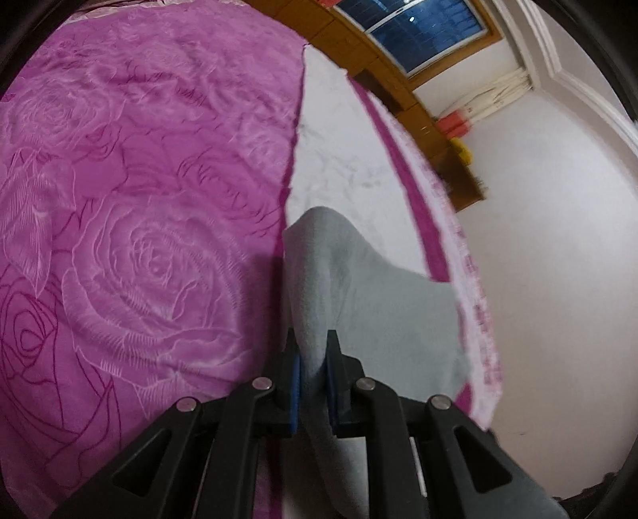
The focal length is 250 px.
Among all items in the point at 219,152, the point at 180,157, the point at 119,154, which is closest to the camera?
the point at 119,154

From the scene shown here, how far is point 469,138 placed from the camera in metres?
2.16

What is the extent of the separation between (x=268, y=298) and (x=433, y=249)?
17.59 inches

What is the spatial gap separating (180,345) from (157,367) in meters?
0.02

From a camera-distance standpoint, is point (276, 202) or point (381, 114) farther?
point (381, 114)

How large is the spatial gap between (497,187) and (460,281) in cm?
210.3

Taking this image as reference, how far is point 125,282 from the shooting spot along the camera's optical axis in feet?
0.29

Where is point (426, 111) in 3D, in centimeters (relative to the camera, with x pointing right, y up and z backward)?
(120.0, 162.4, -188.7)

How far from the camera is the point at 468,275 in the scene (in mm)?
693

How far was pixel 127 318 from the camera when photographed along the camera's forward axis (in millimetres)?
84

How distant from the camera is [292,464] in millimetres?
102

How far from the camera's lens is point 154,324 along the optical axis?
3.62 inches

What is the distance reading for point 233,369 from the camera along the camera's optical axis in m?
0.11

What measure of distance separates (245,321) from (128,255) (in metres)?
0.07

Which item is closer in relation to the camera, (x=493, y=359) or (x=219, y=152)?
(x=219, y=152)

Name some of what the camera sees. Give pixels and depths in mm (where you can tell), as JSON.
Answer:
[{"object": "grey fleece pants", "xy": [359, 280]}, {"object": "magenta rose-patterned blanket", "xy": [140, 180], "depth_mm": 111}, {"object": "white sheet", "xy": [339, 140], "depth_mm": 361}]

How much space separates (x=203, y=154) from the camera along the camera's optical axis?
155 millimetres

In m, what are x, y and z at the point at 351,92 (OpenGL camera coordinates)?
(0.159, 0.662, -0.722)
